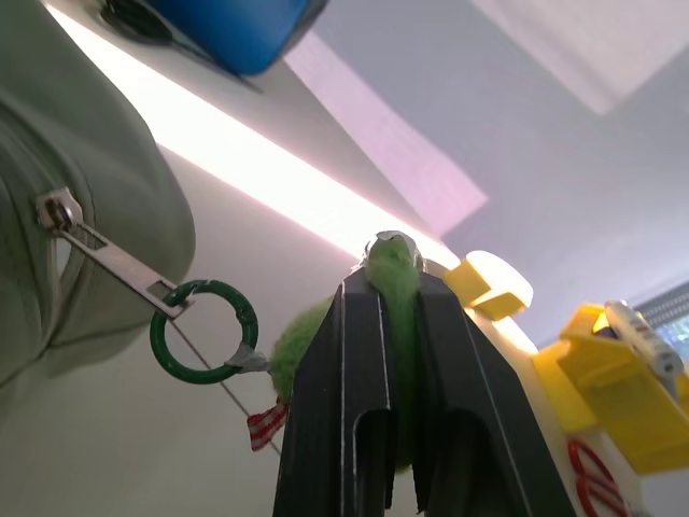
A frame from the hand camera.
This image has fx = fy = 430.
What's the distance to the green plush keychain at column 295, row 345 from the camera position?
Depth: 9.1 centimeters.

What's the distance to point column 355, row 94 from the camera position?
Depth: 78.3 centimeters.

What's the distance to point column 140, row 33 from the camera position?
Depth: 40.6 centimeters.

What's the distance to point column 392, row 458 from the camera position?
Depth: 6.3 centimeters.

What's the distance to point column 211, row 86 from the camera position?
Depth: 44.4 centimeters.

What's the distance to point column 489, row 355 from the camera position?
Depth: 6.7 centimeters.

